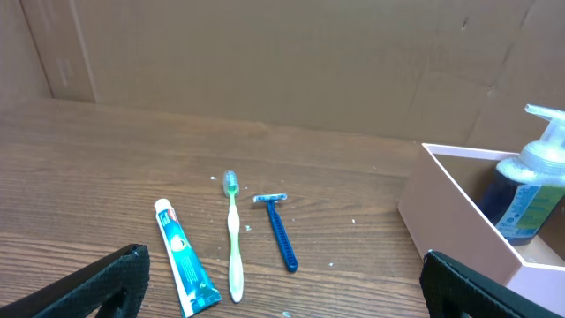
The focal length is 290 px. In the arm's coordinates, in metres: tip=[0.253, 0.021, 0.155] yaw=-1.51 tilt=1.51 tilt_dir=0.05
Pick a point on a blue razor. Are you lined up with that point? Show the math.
Blue razor: at (269, 199)
Going straight down, the gripper lands: below the image
Offset right in the image ~ 0.001 m
Offset up in the image ~ 0.231 m
Image right, in the arm's axes = (cos(yaw), sin(yaw)) = (cos(-1.51), sin(-1.51)) = (0.061, -0.998)
Image up, in the arm's axes = (-sin(yaw), cos(yaw)) = (0.998, 0.061)
Move = offset right * image right + offset up * image up = 0.001 * (0.061, -0.998) + 0.231 * (0.998, 0.061) = (0.231, 0.013) m
Goal = tip + move = (0.253, 0.021) + (0.231, 0.013) = (0.484, 0.034) m
Distance to move = sqrt(0.231**2 + 0.013**2) = 0.231 m
Lined up (within 0.02 m)? 0.231 >= 0.02, so no
